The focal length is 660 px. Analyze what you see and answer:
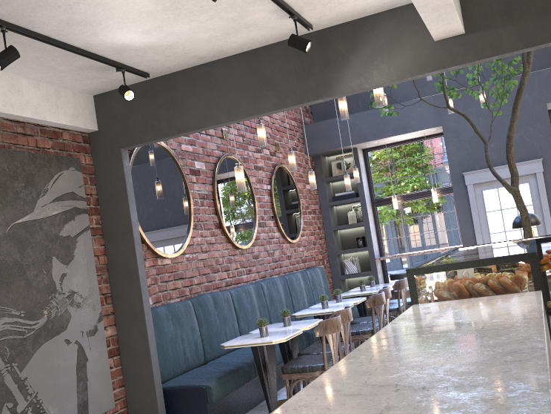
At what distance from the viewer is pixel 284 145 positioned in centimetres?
1019

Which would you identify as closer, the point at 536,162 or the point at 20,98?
the point at 20,98

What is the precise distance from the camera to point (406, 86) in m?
11.3

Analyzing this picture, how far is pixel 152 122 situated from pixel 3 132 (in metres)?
1.18

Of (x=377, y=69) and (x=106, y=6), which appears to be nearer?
(x=106, y=6)

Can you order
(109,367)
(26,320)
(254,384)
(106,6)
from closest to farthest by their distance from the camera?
(106,6) < (26,320) < (109,367) < (254,384)

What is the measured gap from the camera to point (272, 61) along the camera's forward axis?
4.94m

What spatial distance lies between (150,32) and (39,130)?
1321 millimetres

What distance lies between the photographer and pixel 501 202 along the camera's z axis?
10.00 m

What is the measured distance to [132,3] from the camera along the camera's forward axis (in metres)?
3.80

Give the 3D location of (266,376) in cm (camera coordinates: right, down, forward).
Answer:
(-7, 146, 564)

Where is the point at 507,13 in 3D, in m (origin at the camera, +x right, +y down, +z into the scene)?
(1.51, -1.25, 4.35)

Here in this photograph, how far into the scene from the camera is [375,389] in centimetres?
132

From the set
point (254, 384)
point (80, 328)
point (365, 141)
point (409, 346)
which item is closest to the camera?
point (409, 346)

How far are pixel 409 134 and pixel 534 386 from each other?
32.1 feet

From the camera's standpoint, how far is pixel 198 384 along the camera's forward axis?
5392 mm

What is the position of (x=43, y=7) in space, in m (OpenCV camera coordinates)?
(-1.30, -1.11, 3.64)

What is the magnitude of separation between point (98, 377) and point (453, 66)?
3.47 m

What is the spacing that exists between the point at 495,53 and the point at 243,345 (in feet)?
9.66

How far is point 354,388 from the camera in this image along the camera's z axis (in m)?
1.36

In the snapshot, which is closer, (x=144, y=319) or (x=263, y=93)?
(x=263, y=93)

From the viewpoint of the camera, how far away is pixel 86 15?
385 cm

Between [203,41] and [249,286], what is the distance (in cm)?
371
